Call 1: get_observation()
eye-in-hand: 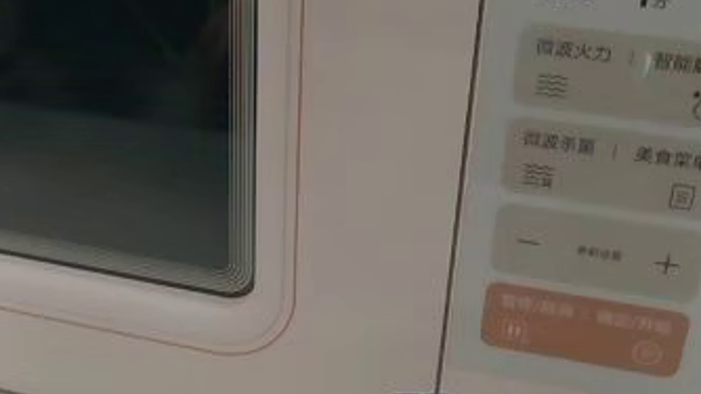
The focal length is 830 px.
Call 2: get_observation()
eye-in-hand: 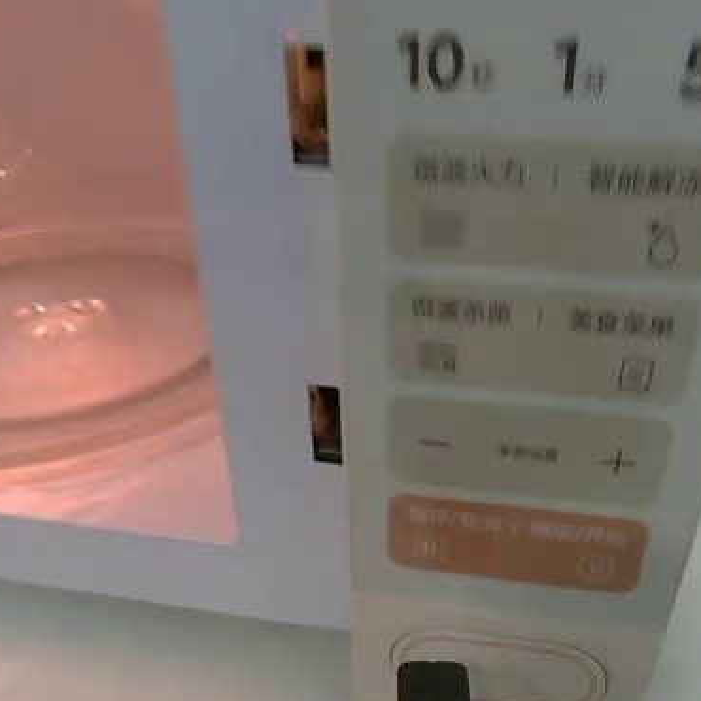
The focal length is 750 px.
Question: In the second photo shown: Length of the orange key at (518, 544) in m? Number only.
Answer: 0.057

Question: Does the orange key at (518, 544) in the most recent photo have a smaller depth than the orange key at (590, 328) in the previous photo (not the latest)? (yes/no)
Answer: Yes

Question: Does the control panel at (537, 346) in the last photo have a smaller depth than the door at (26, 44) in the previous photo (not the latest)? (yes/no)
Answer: Yes

